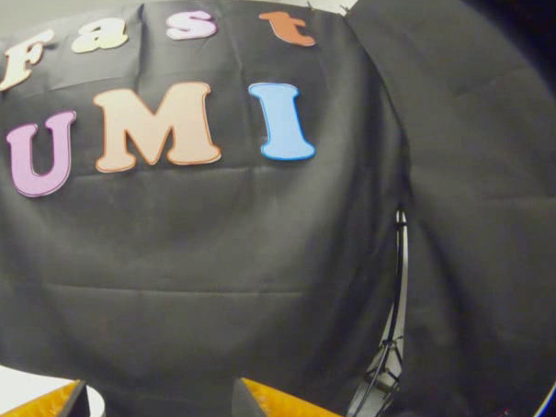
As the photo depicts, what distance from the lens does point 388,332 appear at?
1.00m

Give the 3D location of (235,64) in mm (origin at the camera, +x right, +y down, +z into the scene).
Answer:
(-92, -586, 931)

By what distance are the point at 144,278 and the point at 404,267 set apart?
922mm

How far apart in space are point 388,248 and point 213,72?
34.47 inches

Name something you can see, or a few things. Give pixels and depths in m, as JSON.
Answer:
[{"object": "thin dark stand", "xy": [393, 347], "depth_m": 0.986}]

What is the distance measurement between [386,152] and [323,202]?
1.225ft

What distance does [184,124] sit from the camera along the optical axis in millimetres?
839

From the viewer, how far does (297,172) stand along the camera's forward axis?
890 mm

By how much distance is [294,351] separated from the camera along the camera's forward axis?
78.2cm

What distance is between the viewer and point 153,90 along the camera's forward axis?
2.760 ft

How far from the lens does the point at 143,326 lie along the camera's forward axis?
68.8 cm

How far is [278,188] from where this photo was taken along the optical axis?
2.835 feet

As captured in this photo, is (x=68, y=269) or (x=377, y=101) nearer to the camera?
(x=68, y=269)

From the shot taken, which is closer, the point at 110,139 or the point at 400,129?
the point at 110,139

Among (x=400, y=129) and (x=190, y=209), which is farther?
(x=400, y=129)

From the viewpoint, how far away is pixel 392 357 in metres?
1.06

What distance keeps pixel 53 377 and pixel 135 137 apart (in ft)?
3.06

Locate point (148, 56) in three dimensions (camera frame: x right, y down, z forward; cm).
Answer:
(-38.9, -65.9, 87.1)
